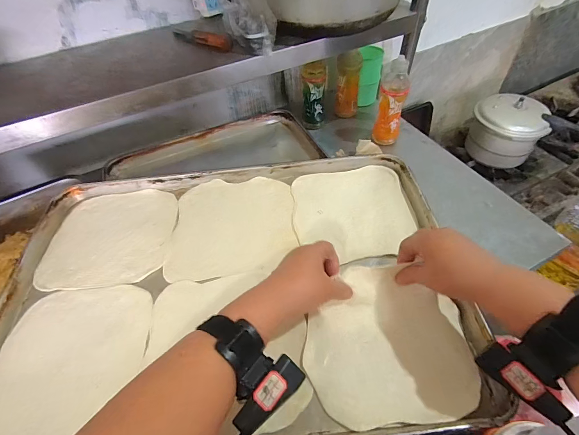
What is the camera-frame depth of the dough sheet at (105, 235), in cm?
49.3
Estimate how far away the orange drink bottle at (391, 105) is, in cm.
81.2
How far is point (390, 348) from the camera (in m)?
0.336
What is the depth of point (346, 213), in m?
0.493
